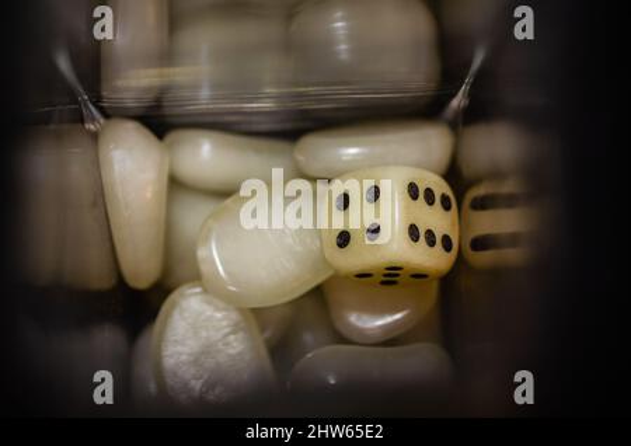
> Need depth of the smooth oval stone at <135, 198> from the camera.
14.2 cm
> If I'm looking through this camera, how far away is pixel <202, 77>?
14.5 cm
> Give me the depth of pixel <304, 34>.
14.5 cm
> Report the depth value at pixel <20, 230>.
14.1 cm
> Need depth of pixel <328, 312> from the camera.
14.5 cm
